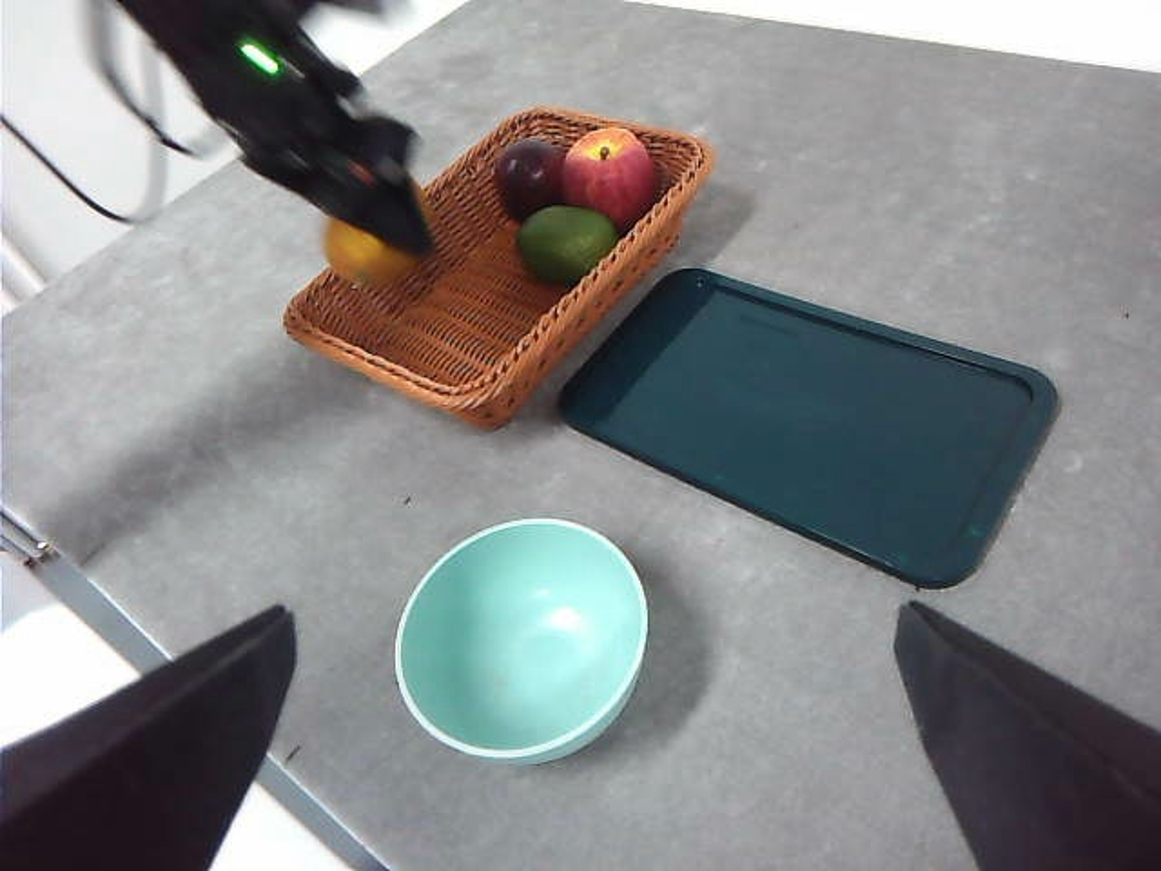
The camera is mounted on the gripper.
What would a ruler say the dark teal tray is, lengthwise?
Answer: 26.9cm
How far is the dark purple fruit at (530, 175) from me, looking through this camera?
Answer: 60.6cm
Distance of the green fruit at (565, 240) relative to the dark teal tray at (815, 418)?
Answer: 20.7cm
